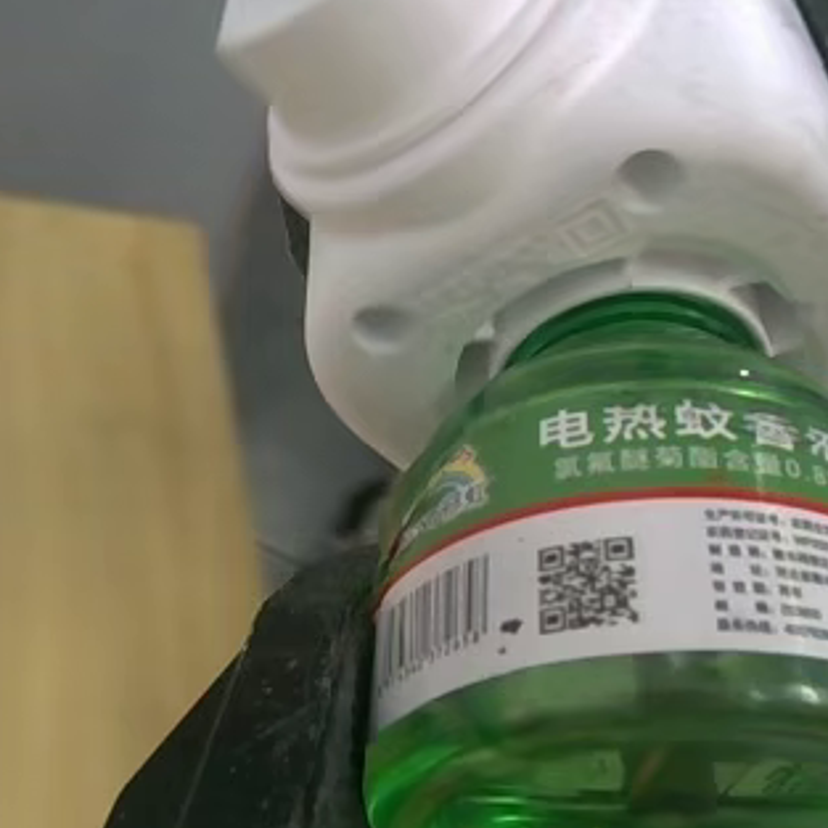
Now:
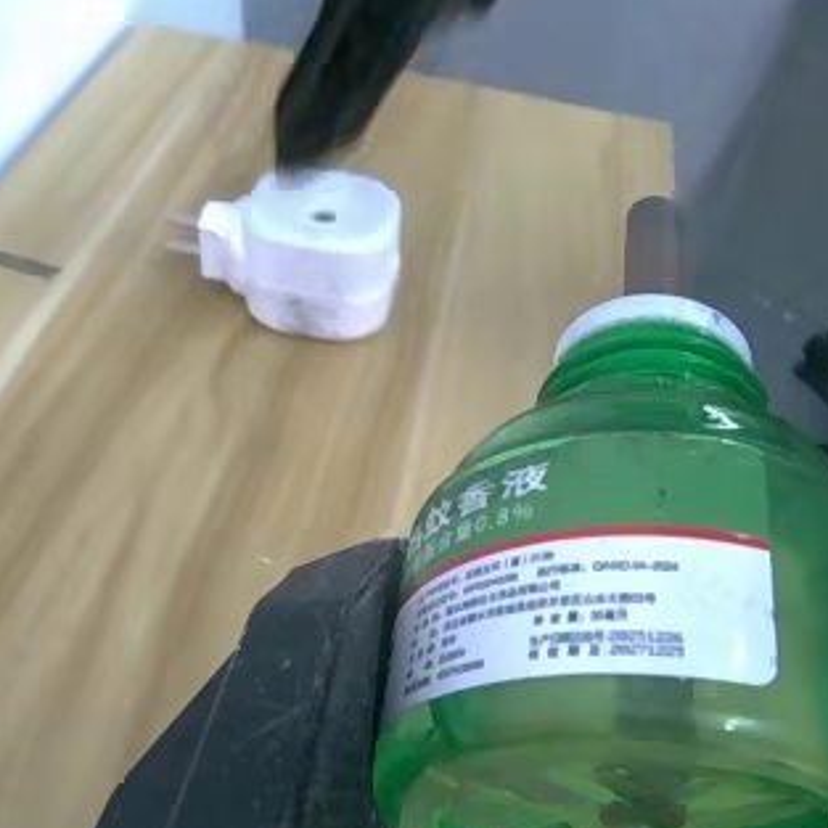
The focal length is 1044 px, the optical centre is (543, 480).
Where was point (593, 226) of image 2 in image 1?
[133, 352]
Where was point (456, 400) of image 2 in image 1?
[10, 568]
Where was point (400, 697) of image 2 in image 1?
on the gripper
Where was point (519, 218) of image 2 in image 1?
[52, 349]
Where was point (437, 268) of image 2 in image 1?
out of view
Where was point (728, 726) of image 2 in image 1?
moved
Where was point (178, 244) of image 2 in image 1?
out of view
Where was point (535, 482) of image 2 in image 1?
moved
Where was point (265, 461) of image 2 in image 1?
out of view
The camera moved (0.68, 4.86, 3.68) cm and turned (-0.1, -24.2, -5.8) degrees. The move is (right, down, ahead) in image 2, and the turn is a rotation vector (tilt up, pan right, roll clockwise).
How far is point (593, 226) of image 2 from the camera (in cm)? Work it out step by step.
Same point in image 1: (133, 352)
Lens distortion: small
Without the rotation = (133, 352) rotated by (0.1, 24.2, 5.8) degrees = (606, 342)
Disparity in y = 342 - 226 = 116 px
Pixels from centre = 342 - 480 = -138 px
Depth = (focal length * move down - pixels from centre * move ahead) / disparity = (1044 * 4.86 - (-138) * 3.68) / 116 = (5073.84 - (-507.84)) / 116 = 5581.68 / 116 = 48.1 cm
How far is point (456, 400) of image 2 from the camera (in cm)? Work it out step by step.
Same point in image 1: (10, 568)
Lens distortion: small
Without the rotation = (10, 568) rotated by (0.1, 24.2, 5.8) degrees = (485, 529)
Disparity in y = 529 - 400 = 129 px
Pixels from centre = 529 - 480 = 49 px
Depth = (focal length * move down - pixels from centre * move ahead) / disparity = (1044 * 4.86 - 49 * 3.68) / 129 = (5073.84 - 180.32) / 129 = 4893.52 / 129 = 37.9 cm
